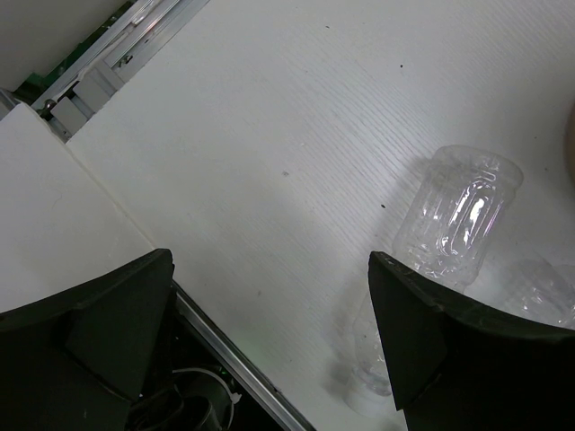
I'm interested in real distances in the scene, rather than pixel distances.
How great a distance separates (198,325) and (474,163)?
0.827 feet

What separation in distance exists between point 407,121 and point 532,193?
121mm

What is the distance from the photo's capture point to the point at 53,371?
0.240 feet

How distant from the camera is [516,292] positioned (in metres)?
0.29

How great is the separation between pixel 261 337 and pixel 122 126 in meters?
0.22

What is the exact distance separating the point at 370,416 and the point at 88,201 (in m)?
0.29

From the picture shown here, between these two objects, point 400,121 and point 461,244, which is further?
point 400,121

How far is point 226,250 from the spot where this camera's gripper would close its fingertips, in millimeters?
161

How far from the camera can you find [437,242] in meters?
0.25

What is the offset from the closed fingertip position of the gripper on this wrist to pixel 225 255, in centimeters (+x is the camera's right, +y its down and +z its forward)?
(-4.2, 1.5, 15.6)

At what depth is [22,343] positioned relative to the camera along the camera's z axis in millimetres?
64

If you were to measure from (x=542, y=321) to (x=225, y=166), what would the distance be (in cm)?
29.8

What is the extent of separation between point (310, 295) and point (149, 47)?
0.27 metres

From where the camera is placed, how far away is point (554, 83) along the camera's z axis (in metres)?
0.29

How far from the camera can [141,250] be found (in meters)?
0.30

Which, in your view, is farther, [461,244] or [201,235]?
[201,235]

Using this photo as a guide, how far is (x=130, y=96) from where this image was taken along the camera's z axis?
0.31 metres

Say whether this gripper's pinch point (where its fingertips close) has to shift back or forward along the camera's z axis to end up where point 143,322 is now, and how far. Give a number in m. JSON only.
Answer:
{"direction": "back", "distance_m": 0.030}

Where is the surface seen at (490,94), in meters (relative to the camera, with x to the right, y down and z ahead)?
(0.177, -0.104, 0.293)

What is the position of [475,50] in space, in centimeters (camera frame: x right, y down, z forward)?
(16.4, -14.1, 29.3)

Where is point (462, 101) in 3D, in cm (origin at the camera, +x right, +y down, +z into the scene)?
(15.3, -9.9, 29.4)

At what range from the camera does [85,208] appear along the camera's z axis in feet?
1.00

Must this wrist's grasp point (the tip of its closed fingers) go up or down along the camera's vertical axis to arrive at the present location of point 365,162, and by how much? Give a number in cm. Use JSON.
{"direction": "up", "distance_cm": 6.4}

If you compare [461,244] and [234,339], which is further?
[234,339]

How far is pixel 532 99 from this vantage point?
0.29 metres
